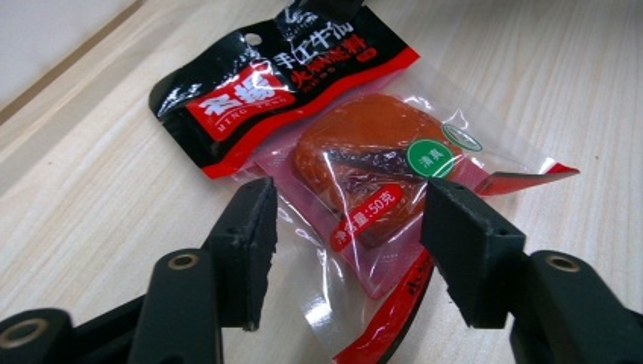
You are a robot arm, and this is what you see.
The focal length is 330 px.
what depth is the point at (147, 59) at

approx. 16.9 centimetres

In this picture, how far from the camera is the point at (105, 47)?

approx. 17.2 centimetres

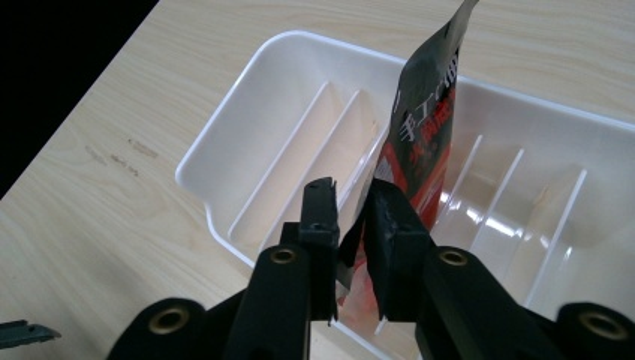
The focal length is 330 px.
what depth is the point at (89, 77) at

approx. 45.0 centimetres

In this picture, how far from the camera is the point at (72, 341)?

approx. 28.6 centimetres

